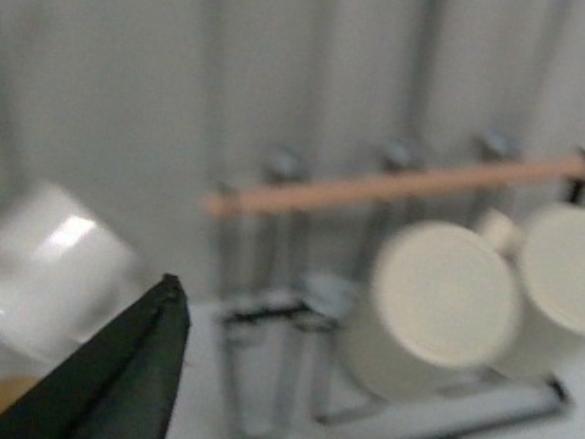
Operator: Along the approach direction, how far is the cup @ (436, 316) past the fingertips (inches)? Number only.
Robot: 6.9
